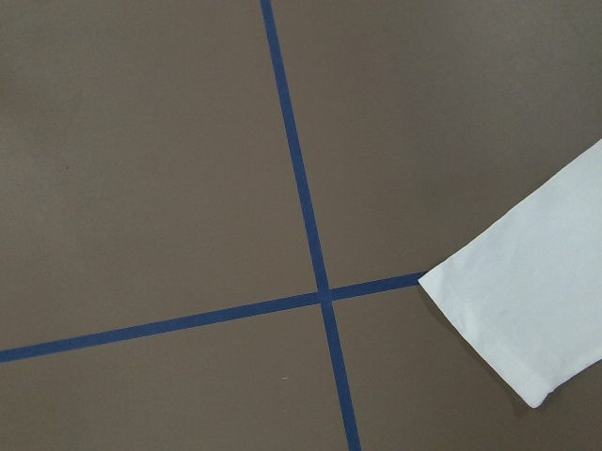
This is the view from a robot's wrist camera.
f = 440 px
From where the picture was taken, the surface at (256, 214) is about 390 millimeters away.
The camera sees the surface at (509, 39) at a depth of 407 millimeters.
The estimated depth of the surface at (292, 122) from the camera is 404 millimeters.
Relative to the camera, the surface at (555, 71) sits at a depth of 399 millimeters.
